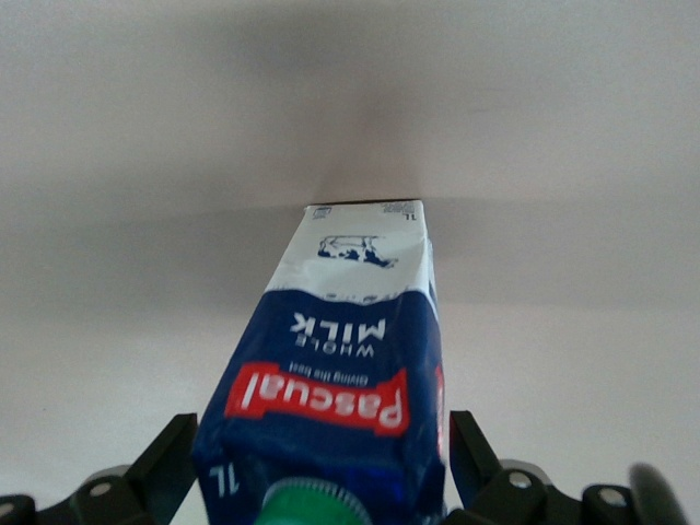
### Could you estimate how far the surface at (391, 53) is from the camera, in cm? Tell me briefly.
The depth of the surface at (391, 53) is 21.8 cm.

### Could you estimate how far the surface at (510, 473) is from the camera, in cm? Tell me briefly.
The depth of the surface at (510, 473) is 10.8 cm.

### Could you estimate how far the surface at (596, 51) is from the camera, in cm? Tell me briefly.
The depth of the surface at (596, 51) is 20.9 cm.

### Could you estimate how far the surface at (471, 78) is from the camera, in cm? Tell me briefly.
The depth of the surface at (471, 78) is 22.1 cm.

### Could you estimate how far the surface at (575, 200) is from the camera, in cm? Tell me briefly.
The depth of the surface at (575, 200) is 25.3 cm.

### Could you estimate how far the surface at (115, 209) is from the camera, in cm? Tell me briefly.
The depth of the surface at (115, 209) is 28.9 cm.

